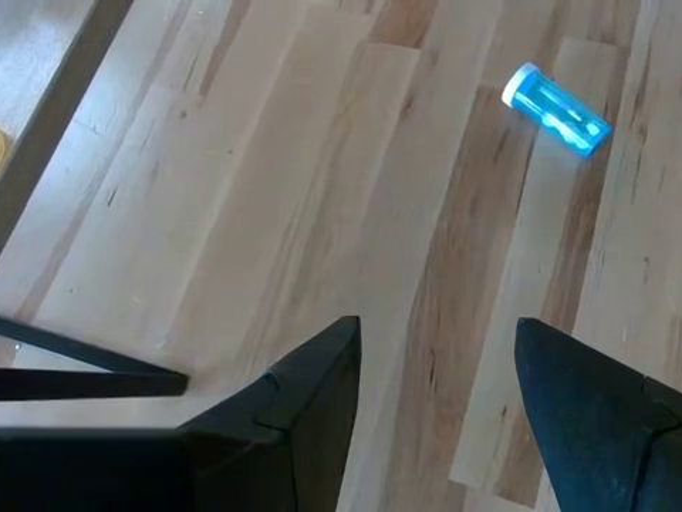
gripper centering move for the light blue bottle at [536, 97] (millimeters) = right: 66, up: 53
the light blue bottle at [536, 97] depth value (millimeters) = 270
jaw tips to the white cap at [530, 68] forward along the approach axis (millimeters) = 195
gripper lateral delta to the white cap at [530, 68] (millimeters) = right: 63
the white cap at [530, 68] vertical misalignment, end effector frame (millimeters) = up: 69
